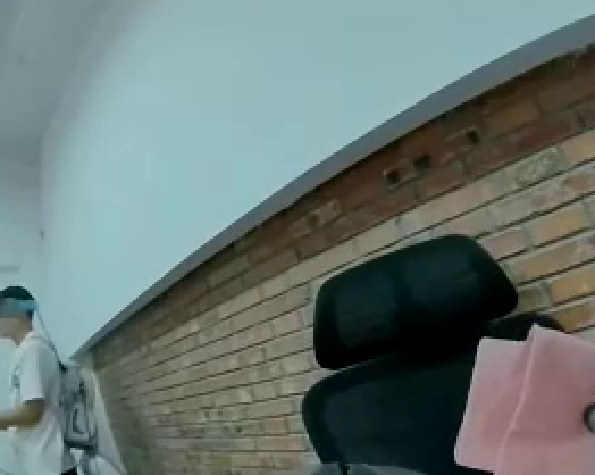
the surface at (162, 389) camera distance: 1.40 m
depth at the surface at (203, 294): 1.20 m
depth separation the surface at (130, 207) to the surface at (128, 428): 0.42 m
